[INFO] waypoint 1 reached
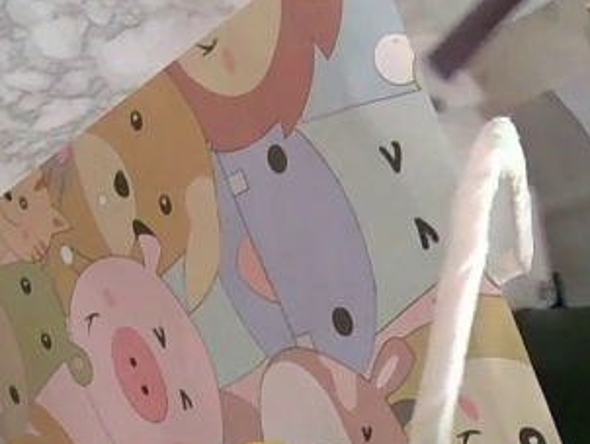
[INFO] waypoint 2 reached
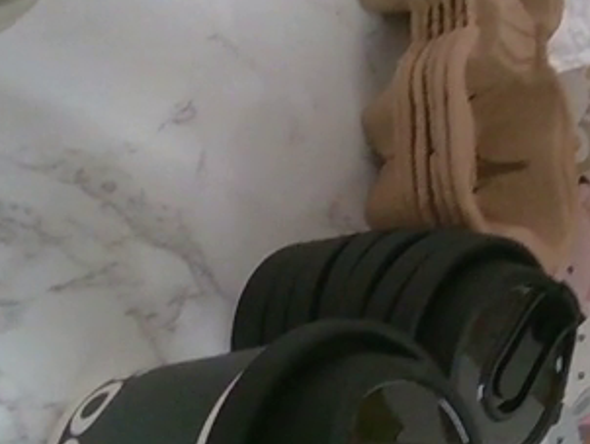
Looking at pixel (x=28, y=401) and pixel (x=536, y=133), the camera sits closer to pixel (x=28, y=401).
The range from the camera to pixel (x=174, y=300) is 28.3 centimetres.
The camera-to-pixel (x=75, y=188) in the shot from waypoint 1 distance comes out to 18.7 centimetres.
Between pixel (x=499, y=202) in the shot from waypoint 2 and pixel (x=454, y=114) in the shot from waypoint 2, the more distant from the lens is pixel (x=499, y=202) in the shot from waypoint 2.
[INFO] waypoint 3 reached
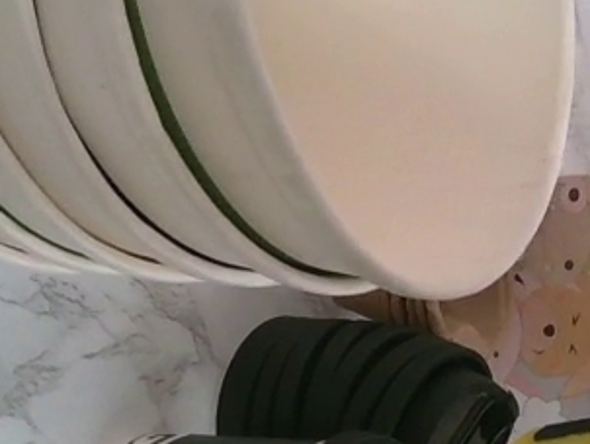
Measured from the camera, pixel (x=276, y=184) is 7.9 centimetres away.
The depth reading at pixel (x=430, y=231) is 11.5 centimetres.
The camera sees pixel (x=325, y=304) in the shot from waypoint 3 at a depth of 40.1 centimetres.
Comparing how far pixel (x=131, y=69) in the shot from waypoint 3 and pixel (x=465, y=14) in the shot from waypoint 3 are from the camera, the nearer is pixel (x=131, y=69) in the shot from waypoint 3.
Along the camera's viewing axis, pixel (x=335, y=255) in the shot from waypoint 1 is 14.2 centimetres out.
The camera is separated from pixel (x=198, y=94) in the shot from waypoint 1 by 15.4 centimetres.
